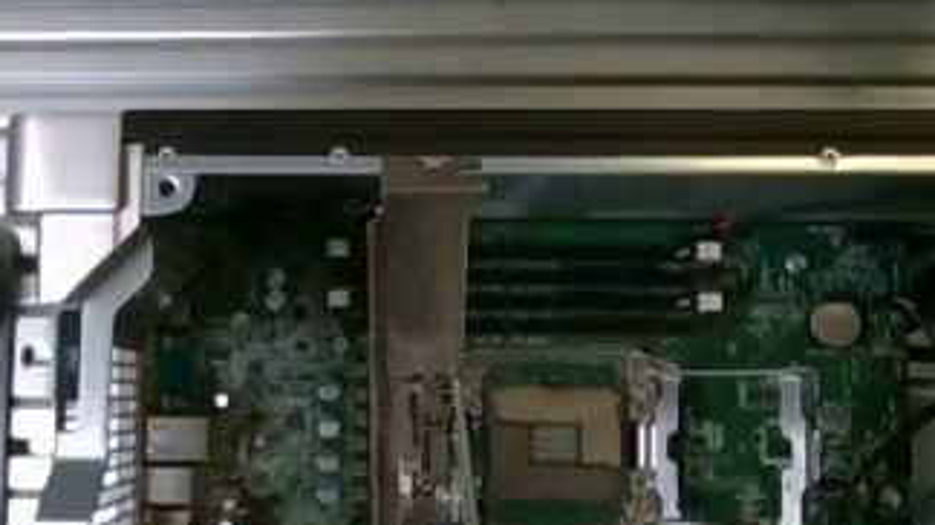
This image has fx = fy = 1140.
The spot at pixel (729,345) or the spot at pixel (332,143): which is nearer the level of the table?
The spot at pixel (729,345).
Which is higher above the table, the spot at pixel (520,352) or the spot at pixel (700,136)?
The spot at pixel (700,136).
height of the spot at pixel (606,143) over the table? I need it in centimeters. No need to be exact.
About 17 centimetres.
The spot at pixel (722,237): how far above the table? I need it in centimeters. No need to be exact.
About 3 centimetres.
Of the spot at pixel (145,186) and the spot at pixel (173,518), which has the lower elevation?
The spot at pixel (173,518).
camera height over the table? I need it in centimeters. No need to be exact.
About 49 centimetres.
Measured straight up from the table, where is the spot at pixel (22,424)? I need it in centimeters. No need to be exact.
About 0 centimetres.
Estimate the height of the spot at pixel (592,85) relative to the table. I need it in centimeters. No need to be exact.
About 0 centimetres.
